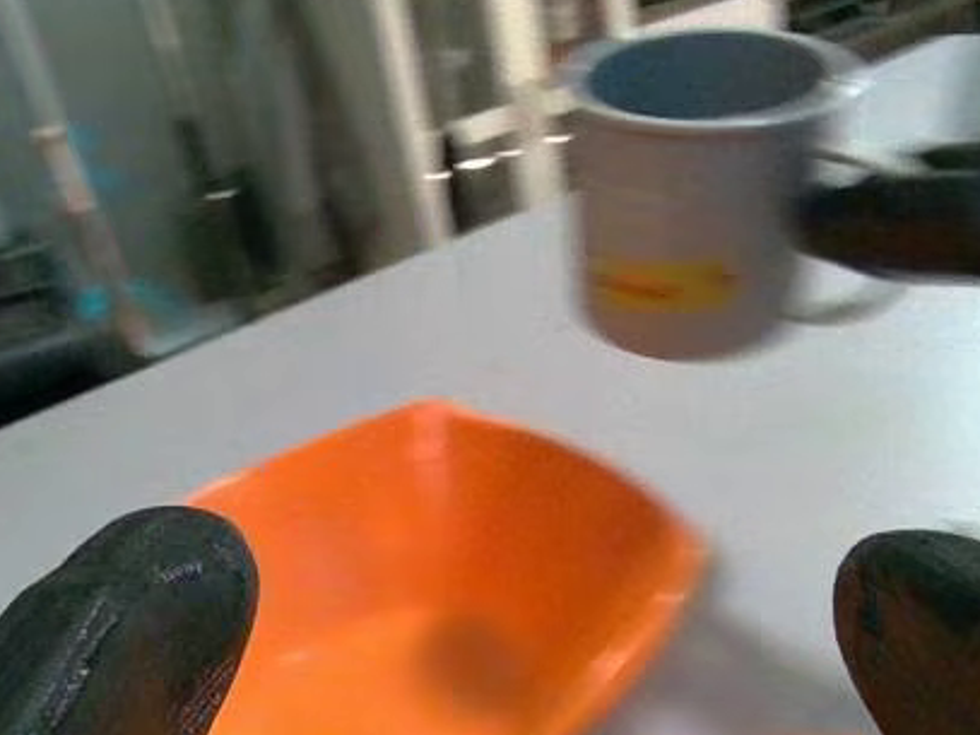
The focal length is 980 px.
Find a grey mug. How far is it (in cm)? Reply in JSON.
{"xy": [694, 186], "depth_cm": 26.5}
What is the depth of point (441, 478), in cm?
36.6
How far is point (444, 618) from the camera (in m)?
0.356
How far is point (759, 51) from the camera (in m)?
0.295
